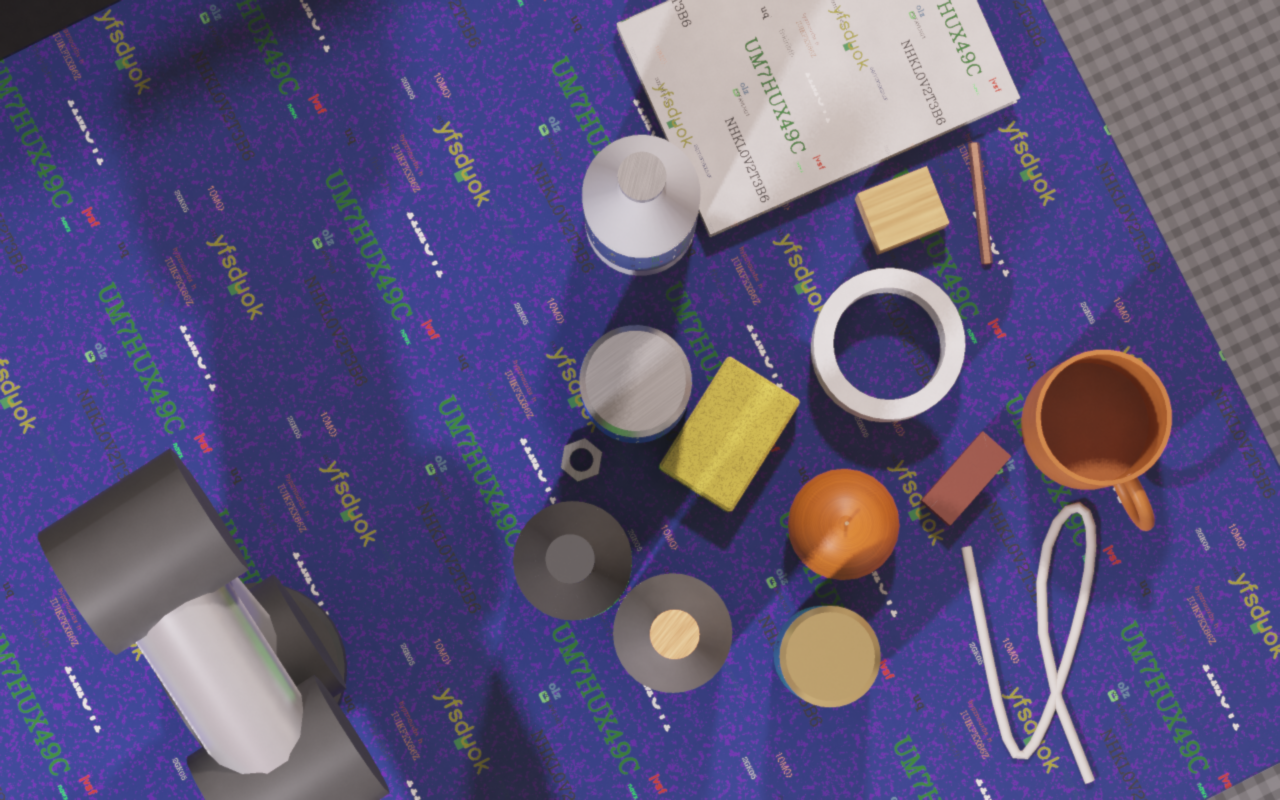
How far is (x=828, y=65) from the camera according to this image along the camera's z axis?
2.88 metres

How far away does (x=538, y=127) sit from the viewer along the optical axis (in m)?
2.91

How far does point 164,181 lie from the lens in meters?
2.90

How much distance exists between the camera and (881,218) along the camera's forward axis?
286.5 cm

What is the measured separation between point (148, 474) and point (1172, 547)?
731 millimetres

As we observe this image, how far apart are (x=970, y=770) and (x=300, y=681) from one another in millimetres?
471

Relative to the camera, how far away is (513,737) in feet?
9.47

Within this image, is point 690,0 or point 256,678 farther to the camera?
point 690,0

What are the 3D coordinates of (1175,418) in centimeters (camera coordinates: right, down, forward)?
(36.6, 1.3, 289.8)

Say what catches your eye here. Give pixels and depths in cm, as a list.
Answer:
- block (965, 478): 287.2 cm
- can (827, 655): 276.7 cm

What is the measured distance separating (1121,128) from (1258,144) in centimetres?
11.8

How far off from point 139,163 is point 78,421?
18.1 cm

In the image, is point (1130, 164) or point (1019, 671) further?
point (1130, 164)

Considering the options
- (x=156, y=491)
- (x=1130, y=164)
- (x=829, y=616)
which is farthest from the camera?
(x=1130, y=164)

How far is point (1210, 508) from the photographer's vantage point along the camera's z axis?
2.90m

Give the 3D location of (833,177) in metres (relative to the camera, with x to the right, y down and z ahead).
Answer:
(0.131, -0.151, 2.880)

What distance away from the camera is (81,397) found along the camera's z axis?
2896 mm

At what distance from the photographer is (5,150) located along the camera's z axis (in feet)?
9.53
